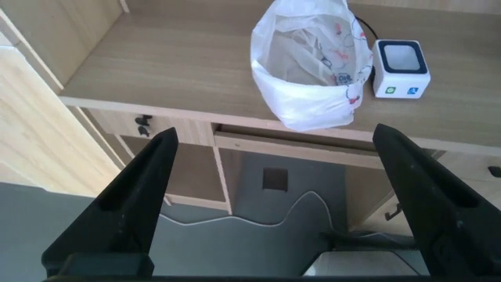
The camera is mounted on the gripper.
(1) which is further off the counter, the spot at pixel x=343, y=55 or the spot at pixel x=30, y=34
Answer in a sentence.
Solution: The spot at pixel x=30, y=34 is higher.
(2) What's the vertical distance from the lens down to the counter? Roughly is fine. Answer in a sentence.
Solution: The camera is at 0.39 metres.
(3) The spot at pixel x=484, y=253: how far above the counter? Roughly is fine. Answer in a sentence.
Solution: Its height is 0.32 metres.
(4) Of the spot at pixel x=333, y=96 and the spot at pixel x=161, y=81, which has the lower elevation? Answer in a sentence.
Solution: It's the spot at pixel x=161, y=81.
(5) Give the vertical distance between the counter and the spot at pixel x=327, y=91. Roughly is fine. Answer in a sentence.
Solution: Its height is 0.10 metres.
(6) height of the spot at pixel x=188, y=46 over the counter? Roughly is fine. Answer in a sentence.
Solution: Its height is 0.00 metres.
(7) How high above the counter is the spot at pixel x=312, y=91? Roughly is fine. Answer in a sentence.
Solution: It's 0.10 metres up.
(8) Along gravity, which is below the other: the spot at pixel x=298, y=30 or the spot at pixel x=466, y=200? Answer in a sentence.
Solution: The spot at pixel x=298, y=30 is lower.
